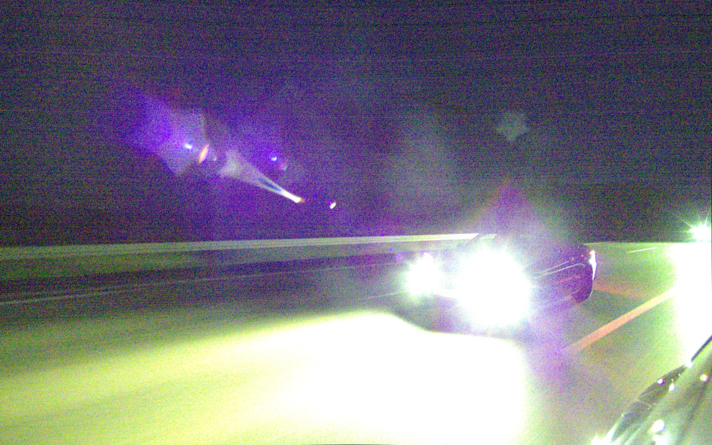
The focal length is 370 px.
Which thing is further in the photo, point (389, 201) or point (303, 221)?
point (389, 201)

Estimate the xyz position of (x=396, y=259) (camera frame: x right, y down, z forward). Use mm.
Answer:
(1792, 1573, 14613)

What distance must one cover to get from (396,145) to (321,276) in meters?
14.5

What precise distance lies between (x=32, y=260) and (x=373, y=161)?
1549cm

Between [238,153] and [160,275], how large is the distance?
10583mm

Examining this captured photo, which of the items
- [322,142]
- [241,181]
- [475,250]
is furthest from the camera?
[322,142]

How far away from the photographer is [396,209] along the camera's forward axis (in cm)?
2235

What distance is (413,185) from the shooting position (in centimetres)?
2315

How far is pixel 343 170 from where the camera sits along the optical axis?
21.3 meters

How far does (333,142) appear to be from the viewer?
17.9 metres

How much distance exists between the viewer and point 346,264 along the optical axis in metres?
12.9

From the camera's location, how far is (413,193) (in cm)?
2300

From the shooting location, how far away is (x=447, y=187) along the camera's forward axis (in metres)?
59.4

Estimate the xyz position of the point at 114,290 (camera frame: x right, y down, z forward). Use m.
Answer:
(-5.13, 1.50, 7.96)

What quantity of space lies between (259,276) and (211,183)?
39.6 ft

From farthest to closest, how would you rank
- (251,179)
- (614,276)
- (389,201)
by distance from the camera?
(389,201) → (251,179) → (614,276)

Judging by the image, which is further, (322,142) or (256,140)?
(256,140)

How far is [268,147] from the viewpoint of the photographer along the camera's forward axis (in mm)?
17321

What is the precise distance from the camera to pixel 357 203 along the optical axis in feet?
66.9

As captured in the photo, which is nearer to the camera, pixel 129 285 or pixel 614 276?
pixel 129 285

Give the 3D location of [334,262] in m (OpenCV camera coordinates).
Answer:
(-0.62, 1.56, 13.52)

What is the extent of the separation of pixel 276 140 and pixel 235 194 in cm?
322

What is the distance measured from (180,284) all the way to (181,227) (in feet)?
27.8
